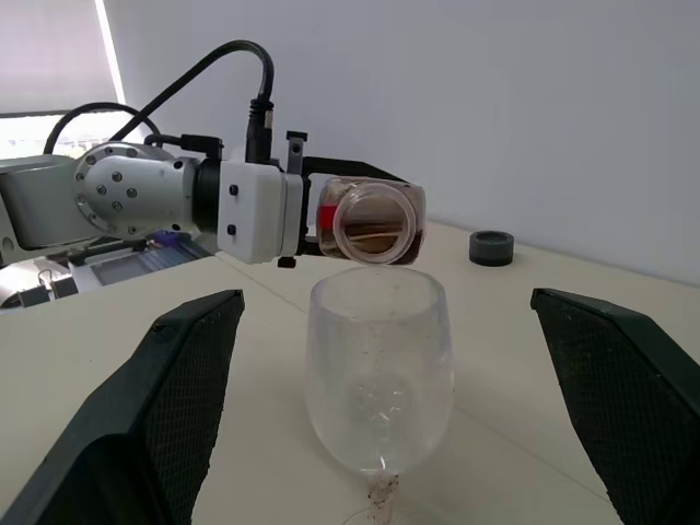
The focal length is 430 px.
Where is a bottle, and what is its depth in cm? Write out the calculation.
Location: (370, 219)
Endpoints: (318, 215), (423, 226)
Apparent size = sqrt((423 - 318)^2 + (226 - 215)^2) = 106 px
Actual size: about 5.5 cm
Distance = focal length * actual size / apparent size = 430 * 5.5 / 106 = 22.3 cm
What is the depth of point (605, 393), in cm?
7.5
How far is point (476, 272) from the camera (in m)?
0.615
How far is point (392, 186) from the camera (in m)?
0.220
